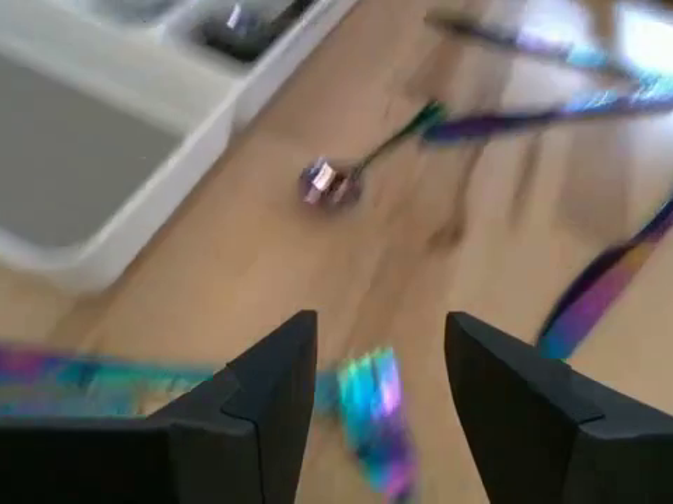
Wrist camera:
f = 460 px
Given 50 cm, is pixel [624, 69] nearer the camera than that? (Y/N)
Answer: Y
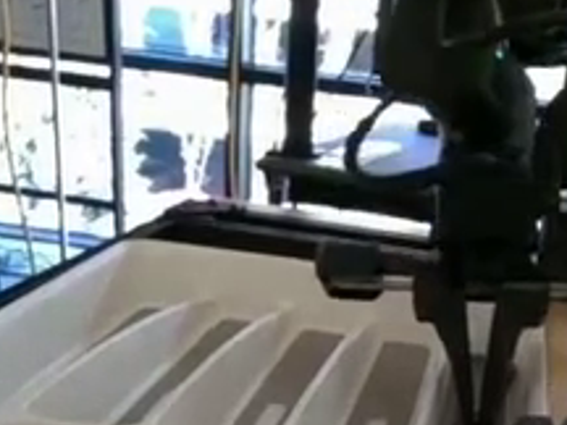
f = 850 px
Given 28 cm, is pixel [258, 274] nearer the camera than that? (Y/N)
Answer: N
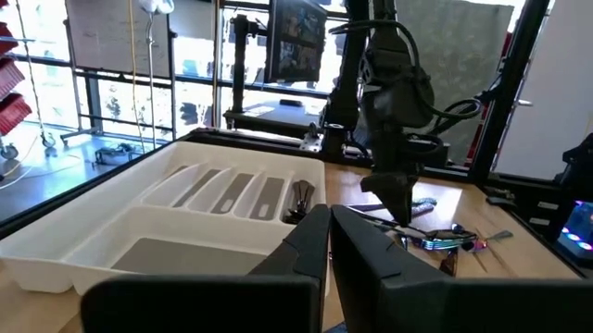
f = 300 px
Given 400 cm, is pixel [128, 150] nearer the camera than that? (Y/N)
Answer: Y
